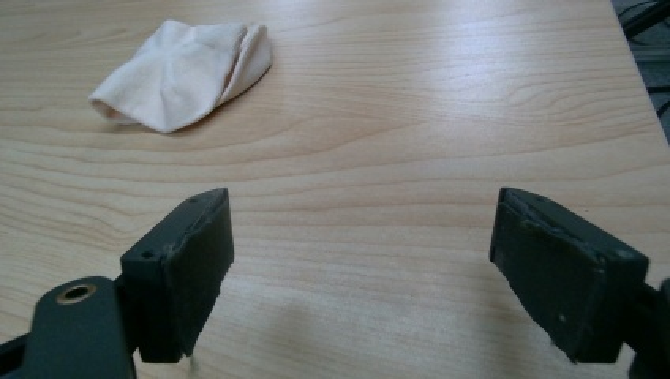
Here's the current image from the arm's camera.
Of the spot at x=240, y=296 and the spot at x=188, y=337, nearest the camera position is the spot at x=188, y=337.
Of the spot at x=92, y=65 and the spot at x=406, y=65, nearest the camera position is the spot at x=406, y=65.
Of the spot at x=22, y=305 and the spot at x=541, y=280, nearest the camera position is the spot at x=541, y=280.
